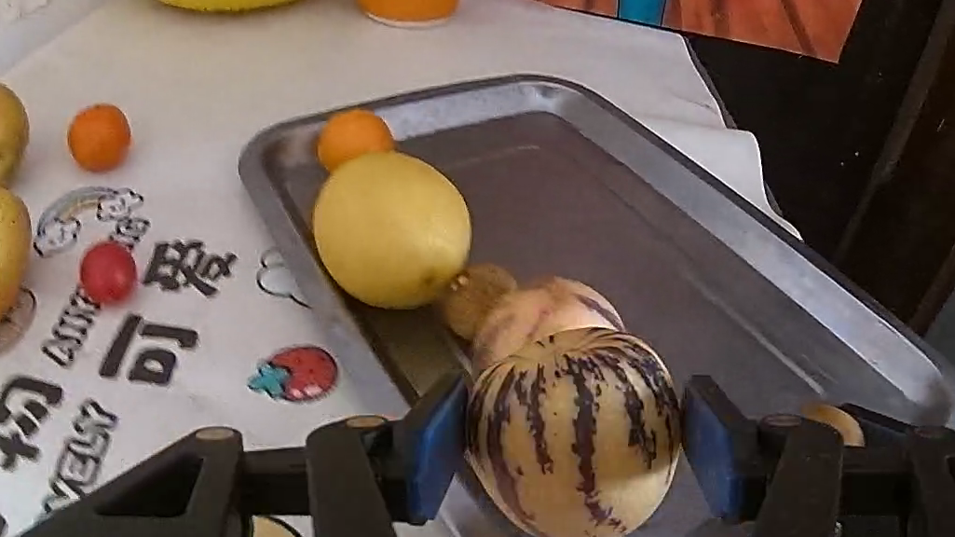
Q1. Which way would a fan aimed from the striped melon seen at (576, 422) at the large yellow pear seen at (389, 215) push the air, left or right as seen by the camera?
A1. left

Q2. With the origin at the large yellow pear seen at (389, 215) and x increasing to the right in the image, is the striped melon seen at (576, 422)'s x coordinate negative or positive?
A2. positive

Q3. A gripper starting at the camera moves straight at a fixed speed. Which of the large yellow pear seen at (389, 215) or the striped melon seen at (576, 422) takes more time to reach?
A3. the large yellow pear

